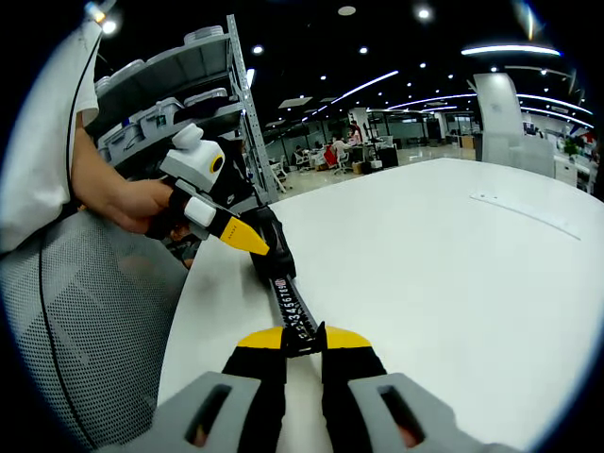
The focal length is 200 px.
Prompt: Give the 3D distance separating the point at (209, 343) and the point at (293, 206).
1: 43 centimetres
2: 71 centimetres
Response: 1

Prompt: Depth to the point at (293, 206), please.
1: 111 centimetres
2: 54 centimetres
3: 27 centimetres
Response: 2

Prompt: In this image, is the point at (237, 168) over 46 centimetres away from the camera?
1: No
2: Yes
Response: 2

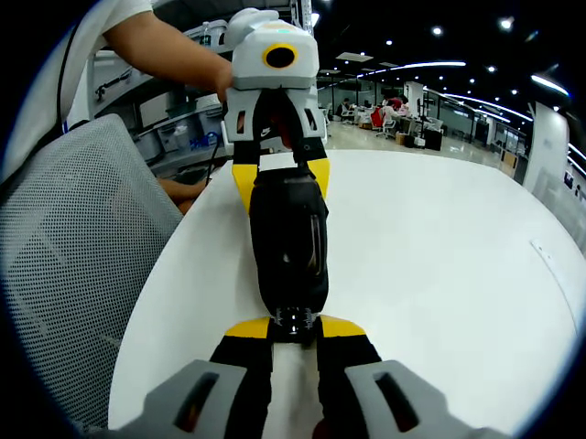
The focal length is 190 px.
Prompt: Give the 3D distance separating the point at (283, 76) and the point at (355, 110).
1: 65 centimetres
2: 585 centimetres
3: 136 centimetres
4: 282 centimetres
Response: 2

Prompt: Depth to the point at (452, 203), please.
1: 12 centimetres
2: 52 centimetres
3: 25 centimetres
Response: 3

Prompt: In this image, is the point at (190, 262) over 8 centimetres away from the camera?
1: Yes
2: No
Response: 1

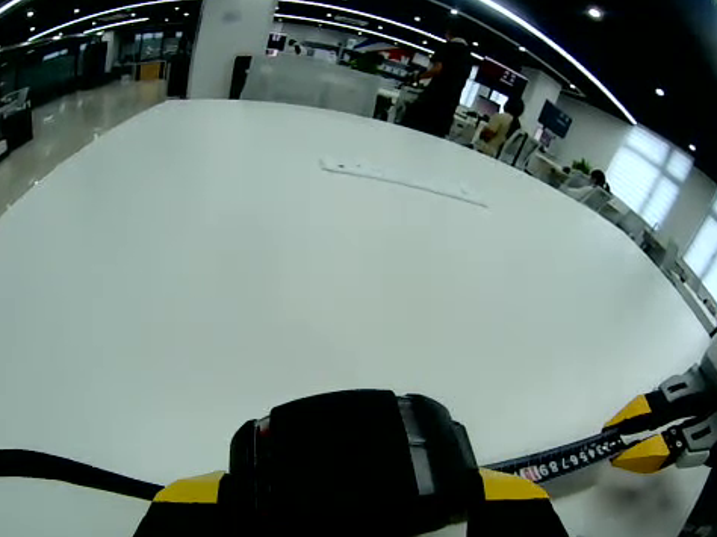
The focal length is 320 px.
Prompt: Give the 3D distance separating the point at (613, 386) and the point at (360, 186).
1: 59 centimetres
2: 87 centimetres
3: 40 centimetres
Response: 3

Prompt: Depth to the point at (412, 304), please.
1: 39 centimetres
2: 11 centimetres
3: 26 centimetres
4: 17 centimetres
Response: 3

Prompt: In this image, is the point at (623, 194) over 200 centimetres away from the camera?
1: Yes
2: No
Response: 1

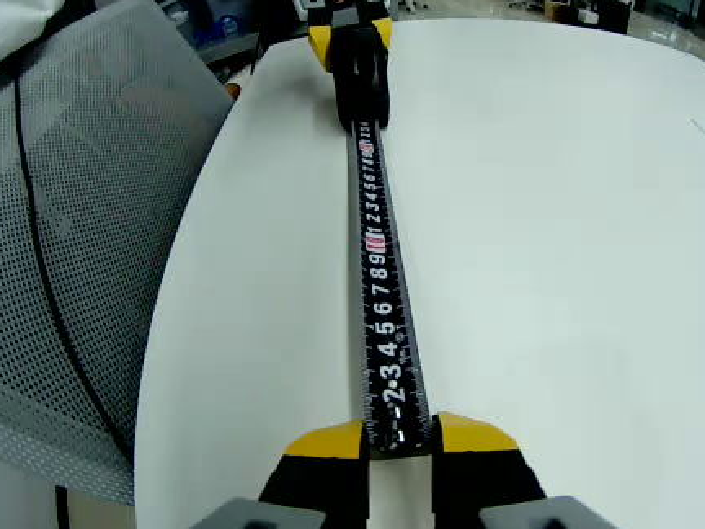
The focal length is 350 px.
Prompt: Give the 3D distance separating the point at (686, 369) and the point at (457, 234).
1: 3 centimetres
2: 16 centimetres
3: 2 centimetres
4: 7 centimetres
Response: 2

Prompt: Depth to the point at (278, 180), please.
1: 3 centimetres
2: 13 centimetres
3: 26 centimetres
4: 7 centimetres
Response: 3

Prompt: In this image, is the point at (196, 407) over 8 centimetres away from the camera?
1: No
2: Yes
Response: 2

